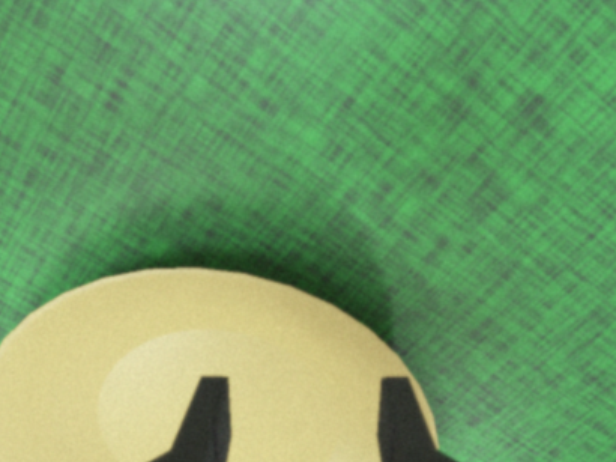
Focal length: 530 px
### Which way in the onboard image, up or down, gets the tool pointing at the point at (550,218)?
up

### What's the camera depth reading for the plate at pixel (137,386) (cm)?
about 23.7 cm

### Under 20 cm from my fingertips to the point at (367,259)?
yes

### is the point at (550,218) more right than the gripper fingers
yes

### Looking at the image, how far left or right of the fingertips is the plate at pixel (137,386) (cm)?
left: 7.6 cm

### If the end effector travels 10 cm straight along where it's pointed, does it stop short of the point at (550,218)?
no

